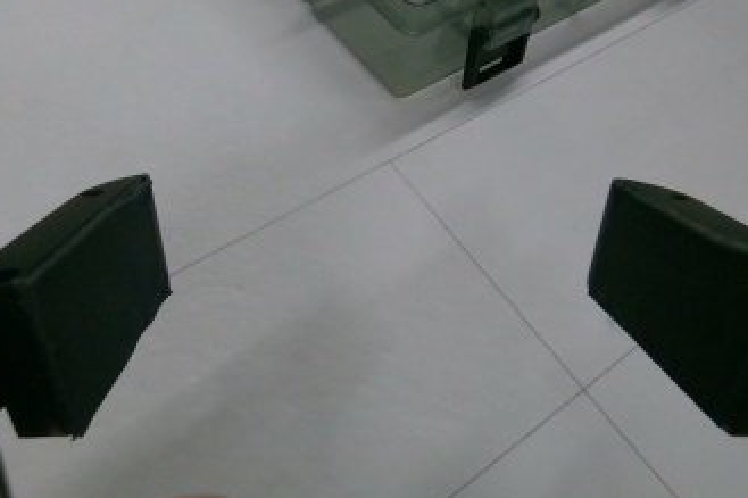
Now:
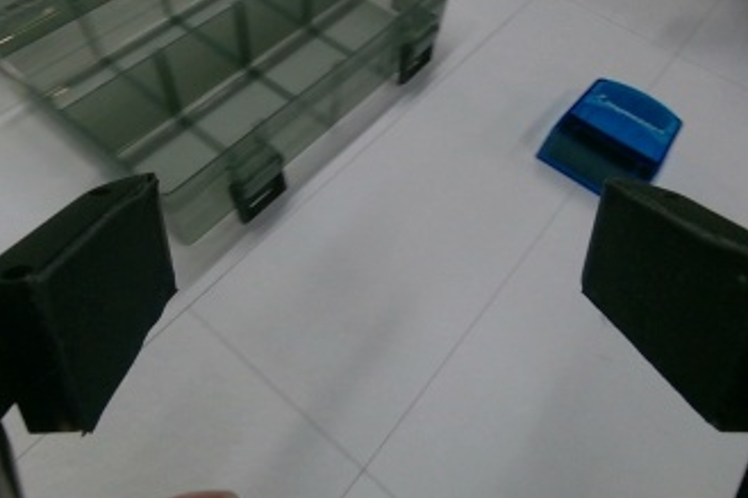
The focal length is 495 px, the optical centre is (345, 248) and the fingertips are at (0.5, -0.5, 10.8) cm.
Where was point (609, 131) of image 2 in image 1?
out of view
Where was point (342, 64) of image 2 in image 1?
out of view
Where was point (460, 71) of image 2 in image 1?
out of view
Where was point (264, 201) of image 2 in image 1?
[493, 70]
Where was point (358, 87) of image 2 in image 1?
out of view
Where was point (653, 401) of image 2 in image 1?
out of view
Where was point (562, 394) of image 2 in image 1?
out of view
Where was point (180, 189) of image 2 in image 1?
[433, 5]
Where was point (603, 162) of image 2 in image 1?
out of view
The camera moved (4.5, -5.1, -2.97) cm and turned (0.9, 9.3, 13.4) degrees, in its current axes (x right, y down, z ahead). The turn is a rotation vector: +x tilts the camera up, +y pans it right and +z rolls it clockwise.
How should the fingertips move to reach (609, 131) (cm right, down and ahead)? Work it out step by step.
Match in image 1: out of view, so can't triangulate
Depth ≈ 23.6 cm
Right of the camera = (x - centre x) · depth / focal length = (609 - 345) · 23.6 / 495 = 12.6 cm
Down from the camera = (y - centre y) · depth / focal length = (131 - 248) · 23.6 / 495 = -5.6 cm
Offset = (right, down, depth) - fingertips = (12.6, -5.6, 23.6) - (0.5, -0.5, 10.8) = (12.1, -5.1, 12.8) cm
Would closing now pinch that exact spot? no
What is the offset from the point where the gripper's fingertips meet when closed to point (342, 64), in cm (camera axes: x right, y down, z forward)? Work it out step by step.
Match in image 1: out of view, so can't triangulate
Depth ≈ 21.7 cm
Right of the camera = (x - centre x) · depth / focal length = (342 - 345) · 21.7 / 495 = -0.1 cm
Down from the camera = (y - centre y) · depth / focal length = (64 - 248) · 21.7 / 495 = -8.1 cm
Offset = (right, down, depth) - fingertips = (-0.1, -8.1, 21.7) - (0.5, -0.5, 10.8) = (-0.6, -7.6, 10.9) cm
Would closing now pinch that exact spot? no
